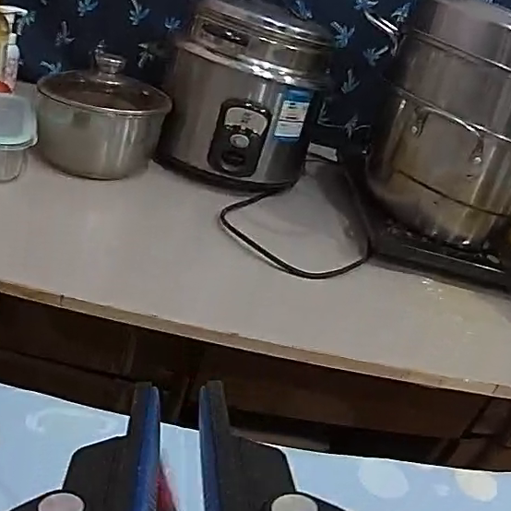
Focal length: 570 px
Operator: Turning the camera which way, left or right, would succeed in moving the steel steamer pot near column 472, row 124 toward the centre of the frame?
Robot: Right.
Operator: Suppose a camera move to centre the small pot near column 98, row 119 is too small. Which side of centre will the small pot near column 98, row 119 still be on, left or right?
Robot: Left.
